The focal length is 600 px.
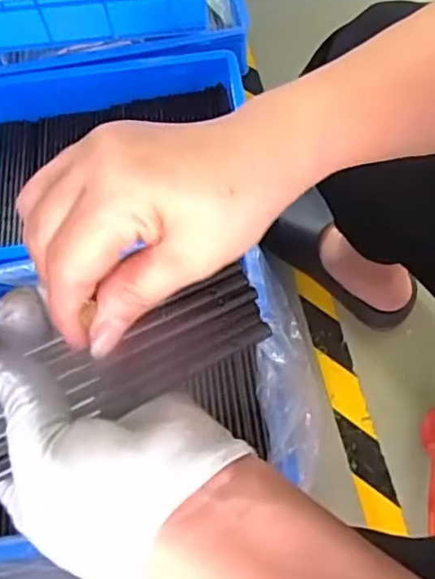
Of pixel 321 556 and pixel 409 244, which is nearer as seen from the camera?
pixel 321 556

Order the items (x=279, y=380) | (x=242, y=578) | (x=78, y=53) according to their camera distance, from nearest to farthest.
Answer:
(x=242, y=578) → (x=279, y=380) → (x=78, y=53)

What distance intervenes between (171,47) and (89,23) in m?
0.127

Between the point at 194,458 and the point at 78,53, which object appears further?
the point at 78,53

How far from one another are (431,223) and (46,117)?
703mm

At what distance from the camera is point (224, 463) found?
0.792 feet

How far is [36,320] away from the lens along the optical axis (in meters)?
0.291

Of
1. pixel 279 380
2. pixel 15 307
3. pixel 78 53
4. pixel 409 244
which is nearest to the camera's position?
pixel 15 307

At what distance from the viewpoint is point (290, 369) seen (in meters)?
0.677

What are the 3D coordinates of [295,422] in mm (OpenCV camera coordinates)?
(83, 131, 649)

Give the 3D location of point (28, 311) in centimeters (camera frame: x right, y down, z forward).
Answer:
(-8.6, 0.8, 29.0)

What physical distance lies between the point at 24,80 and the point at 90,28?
127mm

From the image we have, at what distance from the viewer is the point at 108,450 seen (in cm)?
23.7

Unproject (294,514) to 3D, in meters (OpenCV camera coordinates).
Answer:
(0.030, 0.082, 0.240)

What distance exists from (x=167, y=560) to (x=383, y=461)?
0.576 metres

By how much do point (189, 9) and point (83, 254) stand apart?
0.740m

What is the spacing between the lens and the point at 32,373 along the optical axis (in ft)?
0.883

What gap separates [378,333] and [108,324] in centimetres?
59.4

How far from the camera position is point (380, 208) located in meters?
0.466

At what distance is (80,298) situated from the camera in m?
0.249

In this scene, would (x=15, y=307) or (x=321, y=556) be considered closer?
(x=321, y=556)

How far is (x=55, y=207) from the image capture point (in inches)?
9.62

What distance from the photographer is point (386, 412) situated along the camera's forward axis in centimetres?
76.2
